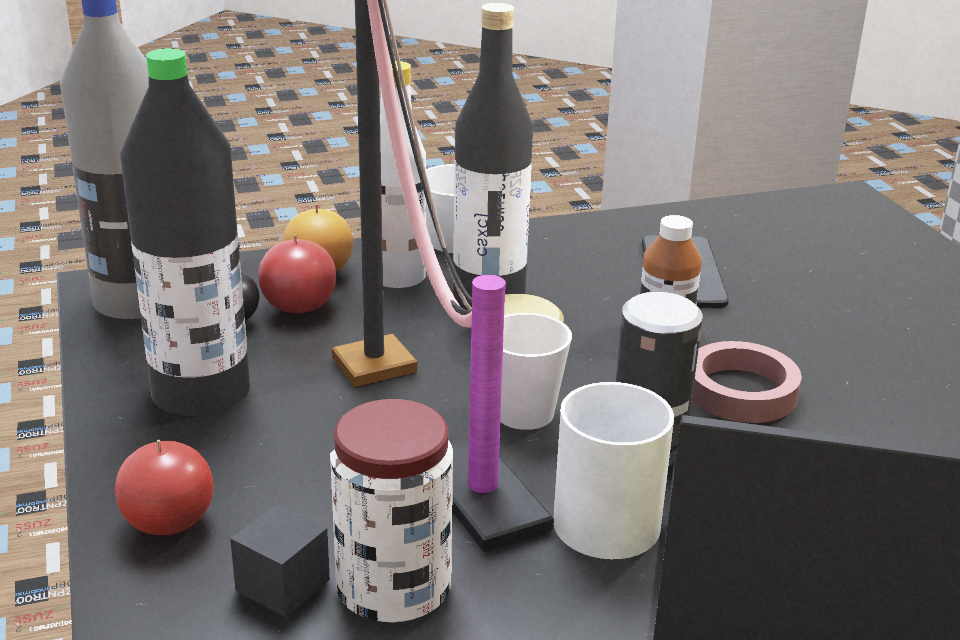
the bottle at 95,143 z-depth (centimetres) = 113.4
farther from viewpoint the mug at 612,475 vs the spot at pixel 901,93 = spot at pixel 901,93
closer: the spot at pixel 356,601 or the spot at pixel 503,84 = spot at pixel 356,601
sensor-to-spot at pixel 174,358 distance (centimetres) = 105.0
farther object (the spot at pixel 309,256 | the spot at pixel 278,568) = spot at pixel 309,256
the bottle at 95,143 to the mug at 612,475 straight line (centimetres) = 58.3
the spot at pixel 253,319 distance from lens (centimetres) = 122.9
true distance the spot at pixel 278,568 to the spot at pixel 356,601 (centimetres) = 5.9
